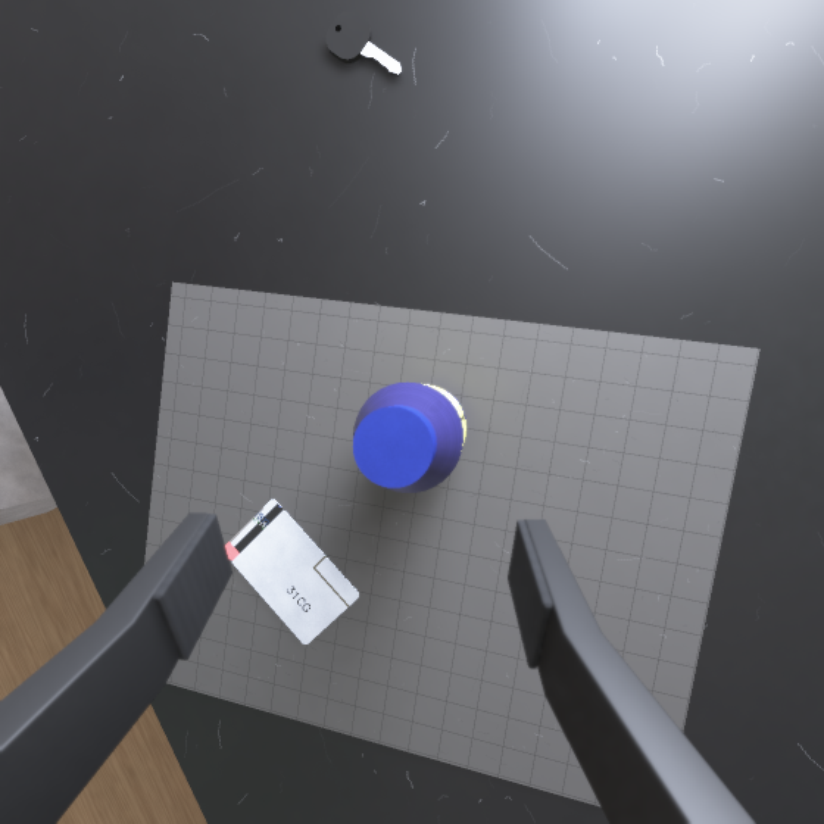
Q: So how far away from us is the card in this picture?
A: ~263 mm.
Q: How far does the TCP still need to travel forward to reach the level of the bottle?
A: ~52 mm.
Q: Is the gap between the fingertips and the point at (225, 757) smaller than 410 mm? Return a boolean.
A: True
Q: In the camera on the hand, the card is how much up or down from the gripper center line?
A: 141 mm down.
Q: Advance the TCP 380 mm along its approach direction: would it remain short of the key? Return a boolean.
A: False
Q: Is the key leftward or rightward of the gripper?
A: Left.
